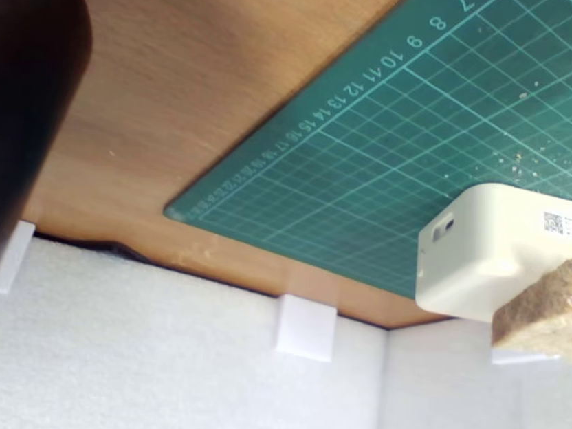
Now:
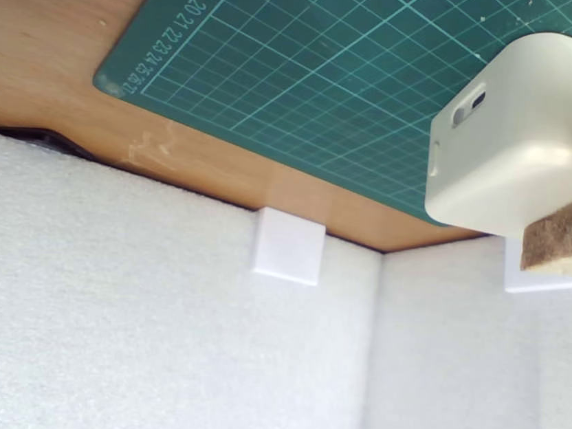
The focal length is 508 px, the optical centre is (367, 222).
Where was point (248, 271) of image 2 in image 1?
[271, 350]
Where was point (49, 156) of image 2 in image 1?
[114, 262]
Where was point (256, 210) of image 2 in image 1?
[278, 296]
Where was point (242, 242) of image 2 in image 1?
[266, 325]
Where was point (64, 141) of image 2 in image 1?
[128, 250]
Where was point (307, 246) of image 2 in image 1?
[321, 327]
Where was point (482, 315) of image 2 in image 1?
[474, 384]
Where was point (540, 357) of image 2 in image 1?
[523, 420]
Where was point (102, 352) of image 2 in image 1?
[152, 425]
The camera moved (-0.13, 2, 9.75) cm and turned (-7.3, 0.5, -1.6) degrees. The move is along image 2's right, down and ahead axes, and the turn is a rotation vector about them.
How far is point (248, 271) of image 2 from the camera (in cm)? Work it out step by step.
Same point in image 1: (271, 350)
Lens distortion: small
Corrected for the turn = (271, 350) rotated by (7.3, -0.5, 1.6) degrees = (266, 280)
Disparity in x = 266 - 248 = 18 px
Pixels from centre = 266 - 367 = -101 px
Depth = (focal length * move right - pixels from centre * move ahead) / disparity = (508 * (-0.13) - (-101) * 9.75) / 18 = (-66.04 - (-984.75)) / 18 = 918.71 / 18 = 51.0 cm
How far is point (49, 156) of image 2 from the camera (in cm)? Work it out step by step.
Same point in image 1: (114, 262)
Lens distortion: small
Corrected for the turn = (114, 262) rotated by (7.3, -0.5, 1.6) degrees = (109, 190)
Disparity in x = 109 - 49 = 60 px
Pixels from centre = 109 - 367 = -258 px
Depth = (focal length * move right - pixels from centre * move ahead) / disparity = (508 * (-0.13) - (-258) * 9.75) / 60 = (-66.04 - (-2515.5)) / 60 = 2449.46 / 60 = 40.8 cm
